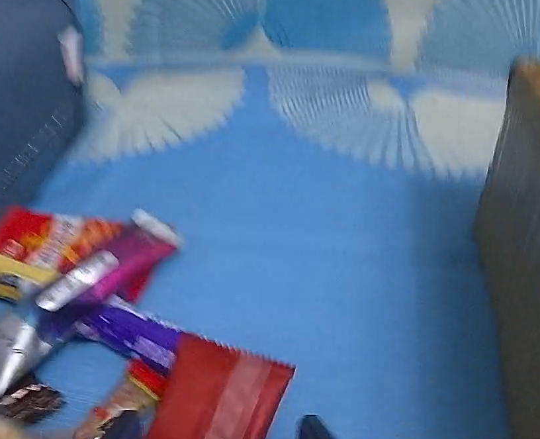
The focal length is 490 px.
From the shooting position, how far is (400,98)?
1.611ft

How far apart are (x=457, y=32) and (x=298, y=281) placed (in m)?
0.360

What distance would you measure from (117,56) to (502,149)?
40.8cm

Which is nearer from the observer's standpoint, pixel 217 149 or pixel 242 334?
pixel 242 334

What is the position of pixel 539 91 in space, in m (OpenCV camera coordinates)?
(0.152, -0.078, 0.244)

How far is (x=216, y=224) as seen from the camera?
0.335 m

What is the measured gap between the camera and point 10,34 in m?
0.353

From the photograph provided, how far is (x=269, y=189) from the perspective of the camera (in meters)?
0.370

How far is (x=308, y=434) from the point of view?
0.116m

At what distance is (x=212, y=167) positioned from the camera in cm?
39.3

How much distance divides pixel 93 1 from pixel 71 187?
0.789 feet

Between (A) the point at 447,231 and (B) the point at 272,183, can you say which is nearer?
(A) the point at 447,231

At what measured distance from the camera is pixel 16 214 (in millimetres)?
332

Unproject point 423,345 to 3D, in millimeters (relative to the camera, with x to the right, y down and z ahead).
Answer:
(85, 66, 255)

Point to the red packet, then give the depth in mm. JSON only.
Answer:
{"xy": [214, 427], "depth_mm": 139}

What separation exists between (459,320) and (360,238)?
0.284 feet

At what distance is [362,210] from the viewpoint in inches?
13.83

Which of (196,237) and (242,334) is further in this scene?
(196,237)
